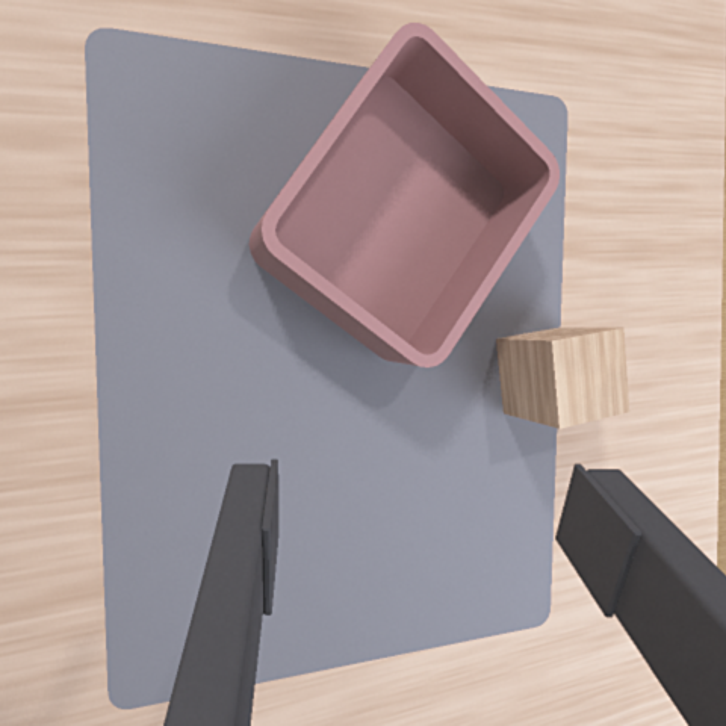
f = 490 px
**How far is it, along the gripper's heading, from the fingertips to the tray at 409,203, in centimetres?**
About 23.5 centimetres, forward only.

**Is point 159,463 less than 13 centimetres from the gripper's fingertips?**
no

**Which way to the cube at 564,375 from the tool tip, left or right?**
Right, as far as I can tell.

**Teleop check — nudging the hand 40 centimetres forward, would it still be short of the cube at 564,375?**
no

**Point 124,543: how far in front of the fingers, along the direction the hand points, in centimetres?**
Estimated 13.9 centimetres.

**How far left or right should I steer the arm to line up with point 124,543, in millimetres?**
Should be 120 millimetres left.

